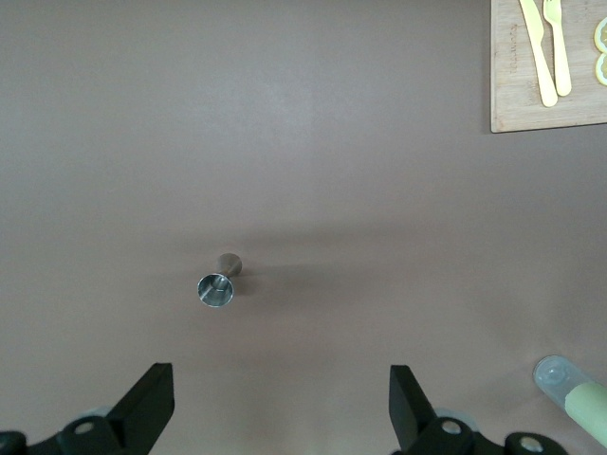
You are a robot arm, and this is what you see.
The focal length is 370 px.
Taken left-right from the claw, the jigger is located 12 centimeters to the left.
